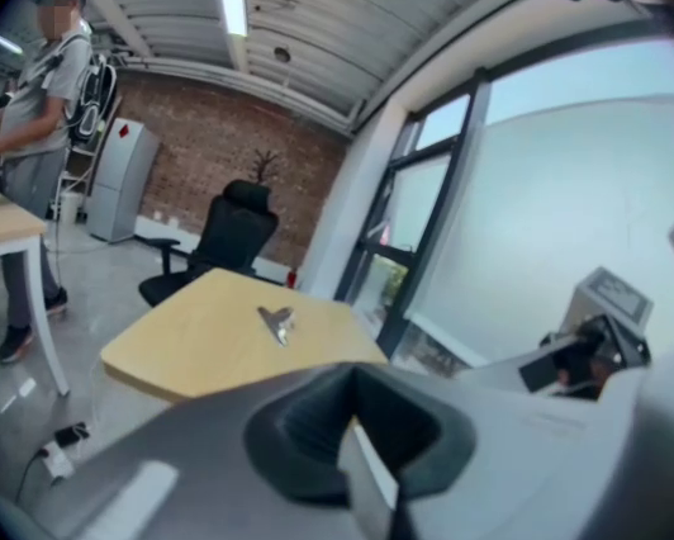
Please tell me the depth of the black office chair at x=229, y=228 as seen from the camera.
121.0 cm
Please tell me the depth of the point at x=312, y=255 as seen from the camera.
247.3 cm
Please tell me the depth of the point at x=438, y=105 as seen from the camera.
132.8 cm
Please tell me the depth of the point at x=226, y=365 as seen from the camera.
31.4 cm
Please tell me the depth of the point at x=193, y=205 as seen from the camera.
234.8 cm
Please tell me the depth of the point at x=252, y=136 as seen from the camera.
231.5 cm
